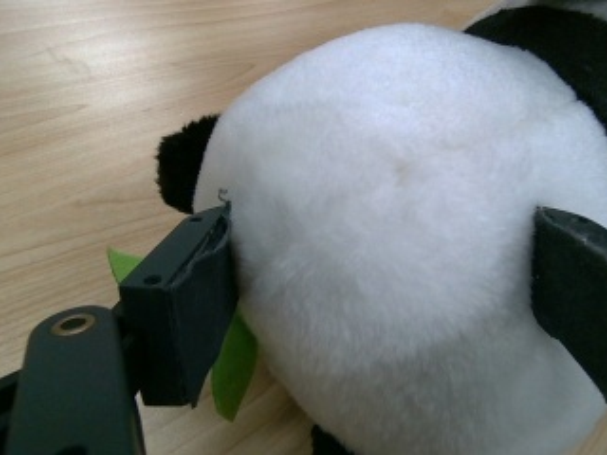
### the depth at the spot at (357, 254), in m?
0.082m.

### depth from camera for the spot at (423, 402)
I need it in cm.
8.0cm.

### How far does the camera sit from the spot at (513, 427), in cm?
8.1cm.

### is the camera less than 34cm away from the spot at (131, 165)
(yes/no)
Yes.

